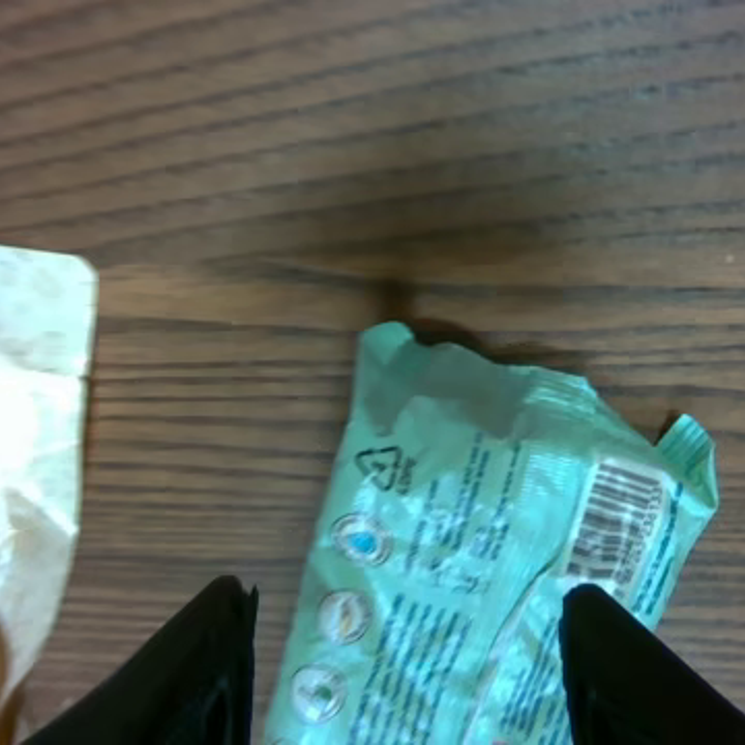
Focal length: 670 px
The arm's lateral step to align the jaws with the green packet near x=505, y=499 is 1.5 cm to the right.
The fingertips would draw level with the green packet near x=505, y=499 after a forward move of 3.1 cm.
